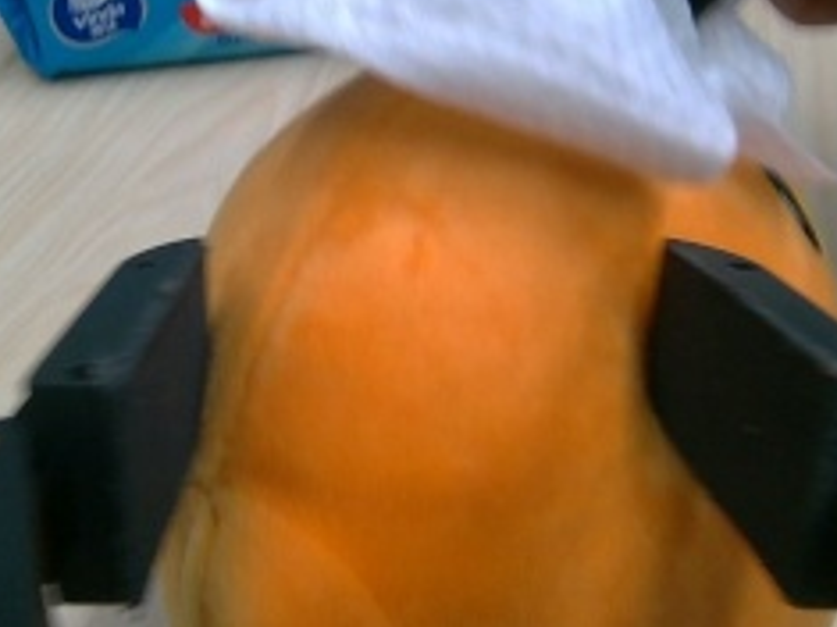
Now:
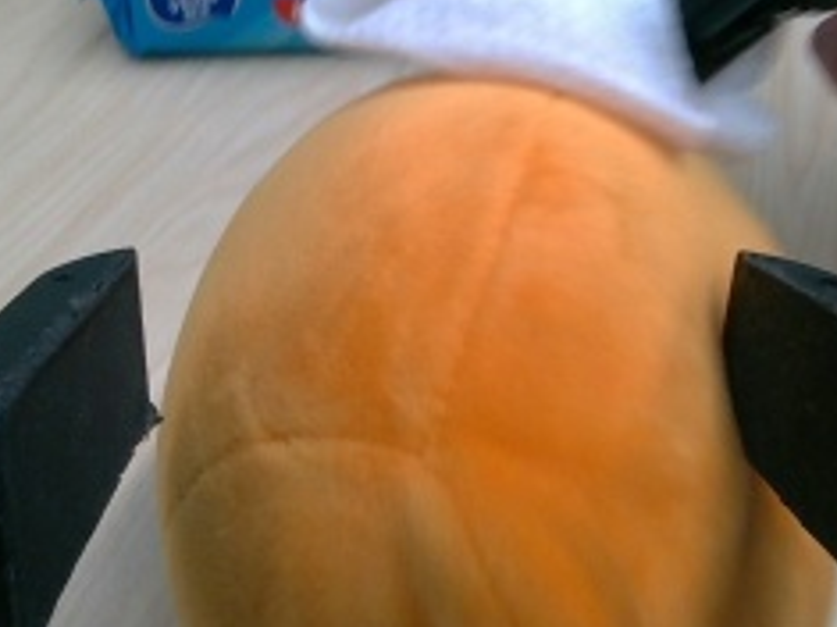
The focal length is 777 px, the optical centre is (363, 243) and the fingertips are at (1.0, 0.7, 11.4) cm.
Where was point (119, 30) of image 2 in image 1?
[25, 52]
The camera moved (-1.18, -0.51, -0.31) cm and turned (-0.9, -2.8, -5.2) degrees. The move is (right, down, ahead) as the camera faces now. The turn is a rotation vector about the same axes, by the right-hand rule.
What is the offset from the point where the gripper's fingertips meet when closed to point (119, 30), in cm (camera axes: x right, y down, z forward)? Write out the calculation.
Match in image 1: (25, 52)
Lens distortion: small
Without the rotation = (25, 52) rotated by (0.9, 2.8, 5.2) degrees = (87, 15)
Parallax in x = 87 - 119 = -32 px
Pixels from centre = 87 - 363 = -276 px
Depth = (focal length * move right - pixels from centre * move ahead) / parallax = (777 * (-1.18) - (-276) * (-0.31)) / (-32) = (-916.86 - 85.56) / (-32) = -1002.42 / (-32) = 31.3 cm
Right of the camera = (x - centre x) * depth / focal length = (119 - 363) * 31.3 / 777 = -9.8 cm
Down from the camera = (y - centre y) * depth / focal length = (30 - 243) * 31.3 / 777 = -8.6 cm
Offset = (right, down, depth) - fingertips = (-9.8, -8.6, 31.3) - (1.0, 0.7, 11.4) = (-10.8, -9.3, 19.9) cm
Between the fingers? no
